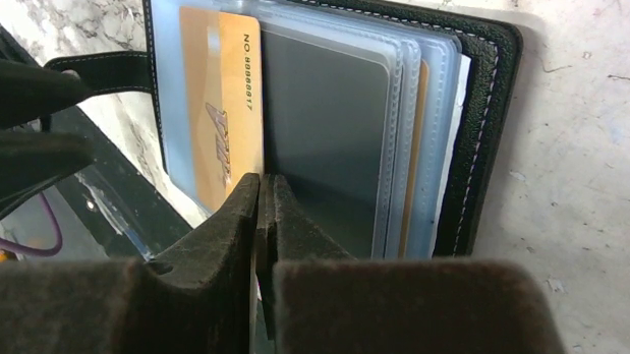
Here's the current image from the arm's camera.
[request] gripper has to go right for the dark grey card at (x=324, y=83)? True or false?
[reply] true
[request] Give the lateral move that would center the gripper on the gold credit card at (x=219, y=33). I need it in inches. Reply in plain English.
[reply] For the gold credit card at (x=219, y=33): 0.6 inches left.
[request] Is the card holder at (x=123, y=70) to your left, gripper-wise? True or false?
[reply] true
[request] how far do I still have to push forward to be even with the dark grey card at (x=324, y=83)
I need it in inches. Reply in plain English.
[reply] 0.4 inches more.
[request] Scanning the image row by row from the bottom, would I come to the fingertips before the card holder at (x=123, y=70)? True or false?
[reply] True.
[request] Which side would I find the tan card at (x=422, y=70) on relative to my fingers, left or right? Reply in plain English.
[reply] Right, no doubt.
